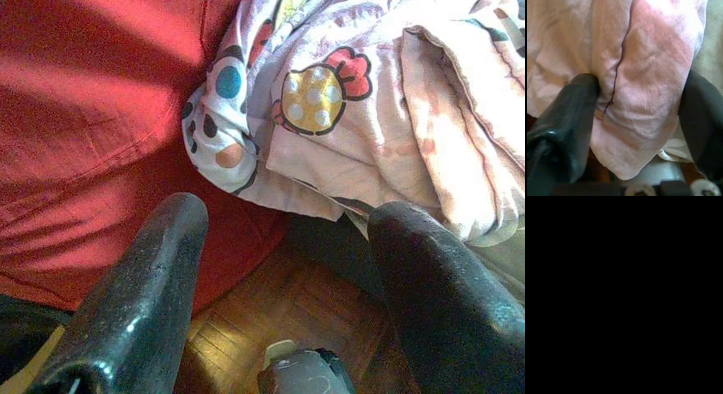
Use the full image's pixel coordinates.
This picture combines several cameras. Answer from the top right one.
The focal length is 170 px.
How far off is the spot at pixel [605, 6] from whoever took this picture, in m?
About 0.068 m.
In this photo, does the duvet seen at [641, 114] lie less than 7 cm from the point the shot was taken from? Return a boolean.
False
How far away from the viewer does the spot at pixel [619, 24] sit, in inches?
About 2.7 in.
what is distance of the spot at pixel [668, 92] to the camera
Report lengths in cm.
About 7.7 cm.
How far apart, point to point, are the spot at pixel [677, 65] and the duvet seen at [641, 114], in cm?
About 3.0 cm.
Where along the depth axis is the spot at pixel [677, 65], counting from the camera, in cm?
About 7.1 cm.
